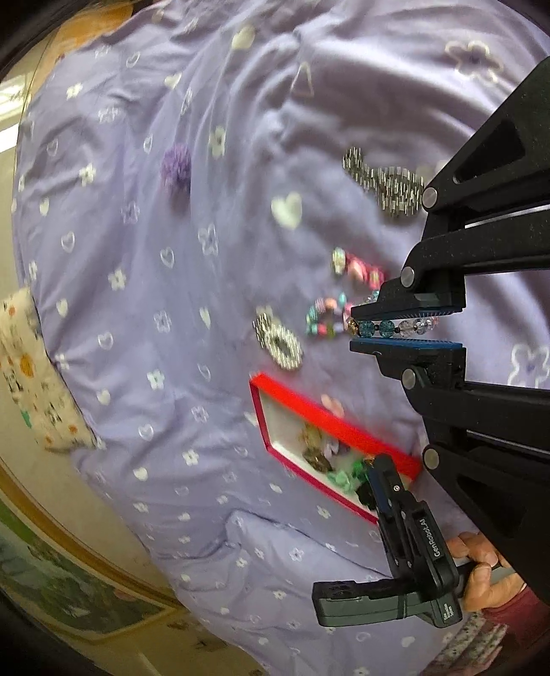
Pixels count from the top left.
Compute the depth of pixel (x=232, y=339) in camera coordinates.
It's about 16.5 inches away.
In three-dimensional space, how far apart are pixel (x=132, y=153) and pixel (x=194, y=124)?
Somewhere around 8.3 inches.
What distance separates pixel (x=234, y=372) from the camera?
Pixel (x=234, y=372) sits about 18.5 inches away.
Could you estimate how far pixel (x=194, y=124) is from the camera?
The camera is 10.5 inches from pixel (x=194, y=124).
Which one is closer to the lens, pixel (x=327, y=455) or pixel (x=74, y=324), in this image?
The closer one is pixel (x=327, y=455).
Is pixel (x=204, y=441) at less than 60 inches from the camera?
Yes
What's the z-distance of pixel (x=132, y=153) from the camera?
Approximately 14.0 inches.
